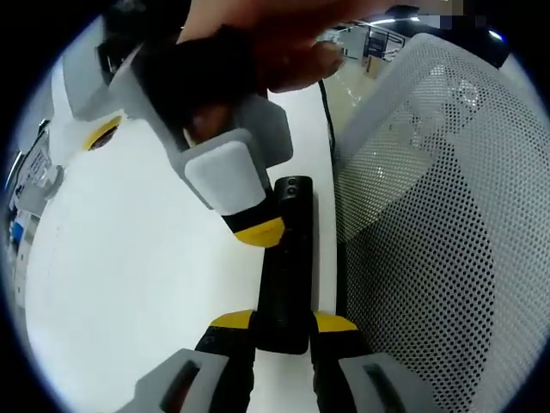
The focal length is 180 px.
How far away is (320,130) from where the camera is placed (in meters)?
0.247

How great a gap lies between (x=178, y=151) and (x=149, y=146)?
0.334m

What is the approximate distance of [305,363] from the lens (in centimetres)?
10.3

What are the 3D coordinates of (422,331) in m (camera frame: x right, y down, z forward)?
(0.100, 0.081, 0.085)

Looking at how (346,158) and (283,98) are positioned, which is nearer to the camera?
(346,158)

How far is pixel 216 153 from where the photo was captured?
0.147 feet

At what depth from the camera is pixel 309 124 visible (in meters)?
0.256

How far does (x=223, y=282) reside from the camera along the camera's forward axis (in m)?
0.137

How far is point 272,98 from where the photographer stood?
322 millimetres

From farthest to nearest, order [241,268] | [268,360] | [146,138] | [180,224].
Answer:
[146,138] > [180,224] > [241,268] > [268,360]

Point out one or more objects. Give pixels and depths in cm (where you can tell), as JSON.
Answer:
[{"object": "slim black remote", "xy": [288, 258], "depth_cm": 12.5}, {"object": "white counter", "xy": [129, 284]}]

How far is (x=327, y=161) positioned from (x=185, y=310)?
8.55 inches

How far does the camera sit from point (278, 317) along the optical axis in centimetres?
10.6

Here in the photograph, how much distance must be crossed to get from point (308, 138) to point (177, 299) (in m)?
0.249

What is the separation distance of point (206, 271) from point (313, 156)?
0.175 meters

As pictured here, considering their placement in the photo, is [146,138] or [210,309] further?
[146,138]

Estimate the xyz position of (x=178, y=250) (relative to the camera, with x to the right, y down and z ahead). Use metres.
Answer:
(-0.102, 0.029, 0.151)

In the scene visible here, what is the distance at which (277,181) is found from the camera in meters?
0.158
